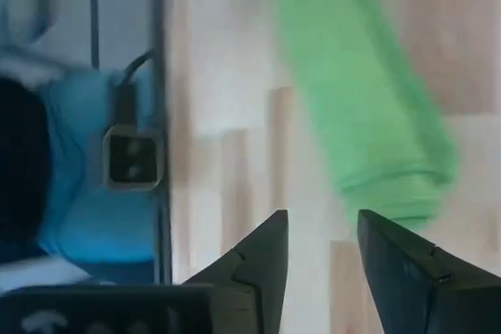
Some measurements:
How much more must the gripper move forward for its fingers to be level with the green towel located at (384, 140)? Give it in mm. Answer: 75
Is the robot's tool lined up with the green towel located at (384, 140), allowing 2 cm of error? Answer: No
